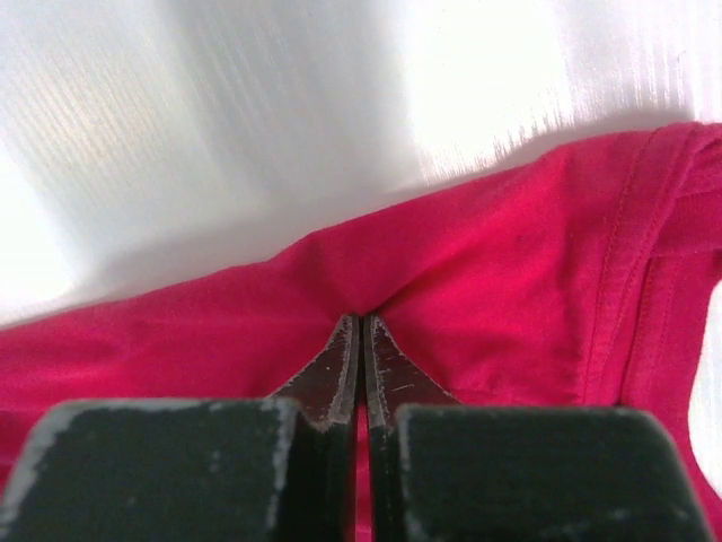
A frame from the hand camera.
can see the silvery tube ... 0
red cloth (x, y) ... (x=485, y=282)
